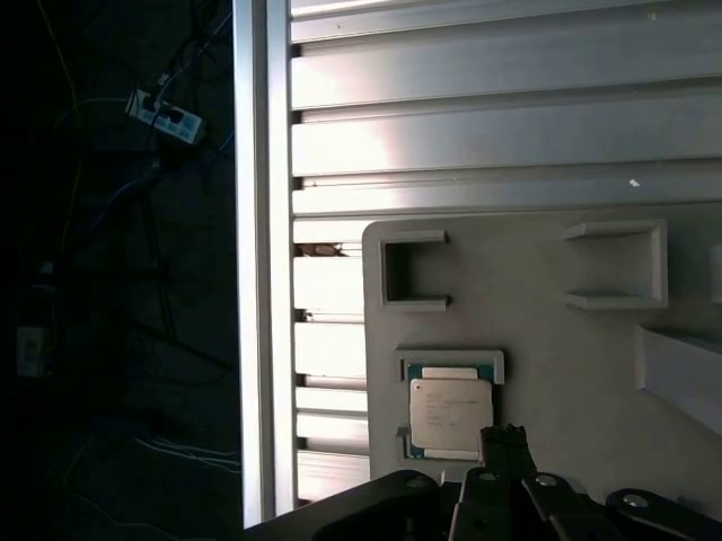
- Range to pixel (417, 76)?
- ~24.7 cm
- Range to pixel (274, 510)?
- ~27.6 cm
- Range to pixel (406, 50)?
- ~24.8 cm
